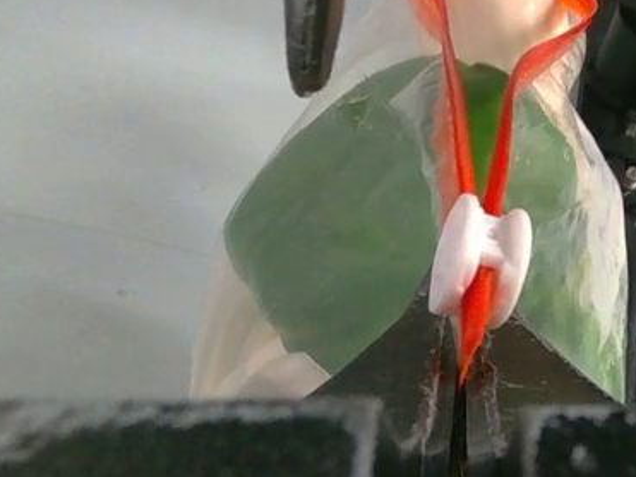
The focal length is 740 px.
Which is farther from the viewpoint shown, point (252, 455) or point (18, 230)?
point (18, 230)

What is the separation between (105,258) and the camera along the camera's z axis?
1.304ft

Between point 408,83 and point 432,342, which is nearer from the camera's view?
point 432,342

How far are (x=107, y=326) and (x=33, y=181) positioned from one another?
0.323 feet

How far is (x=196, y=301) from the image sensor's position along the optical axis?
383mm

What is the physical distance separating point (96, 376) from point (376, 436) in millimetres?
341

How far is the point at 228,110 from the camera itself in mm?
453

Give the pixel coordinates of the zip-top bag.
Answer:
[242,345]

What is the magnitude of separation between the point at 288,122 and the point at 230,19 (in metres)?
0.10

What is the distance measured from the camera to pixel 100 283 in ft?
1.28

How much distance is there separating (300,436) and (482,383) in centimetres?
5.3

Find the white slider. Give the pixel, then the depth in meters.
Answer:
[484, 256], 0.107 meters

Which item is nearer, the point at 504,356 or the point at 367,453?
the point at 367,453

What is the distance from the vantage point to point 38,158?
431mm

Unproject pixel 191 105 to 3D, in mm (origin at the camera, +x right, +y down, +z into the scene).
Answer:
(-72, -79, 454)

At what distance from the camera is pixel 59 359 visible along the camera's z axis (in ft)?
1.21

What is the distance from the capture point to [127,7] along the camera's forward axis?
49.9 cm

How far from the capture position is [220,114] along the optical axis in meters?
0.45

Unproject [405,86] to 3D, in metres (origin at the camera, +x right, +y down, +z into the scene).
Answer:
(0.022, -0.038, 0.181)
